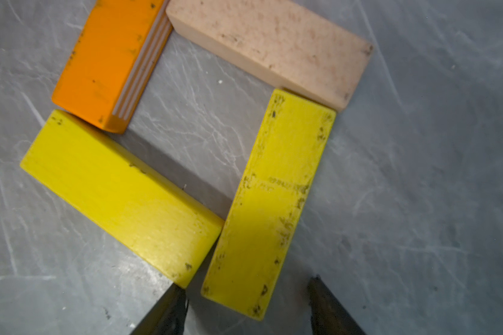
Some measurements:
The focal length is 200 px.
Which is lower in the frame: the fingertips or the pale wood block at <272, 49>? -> the fingertips
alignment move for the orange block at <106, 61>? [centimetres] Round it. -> left by 6, up by 9
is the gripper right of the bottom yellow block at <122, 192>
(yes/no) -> yes
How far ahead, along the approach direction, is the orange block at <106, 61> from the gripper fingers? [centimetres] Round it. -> 4
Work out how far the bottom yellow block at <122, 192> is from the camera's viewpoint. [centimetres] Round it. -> 9
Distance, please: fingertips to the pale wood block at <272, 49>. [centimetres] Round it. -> 10
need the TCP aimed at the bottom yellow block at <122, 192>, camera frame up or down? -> up
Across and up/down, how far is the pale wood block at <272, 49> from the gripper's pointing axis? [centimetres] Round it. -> right by 1, up by 9
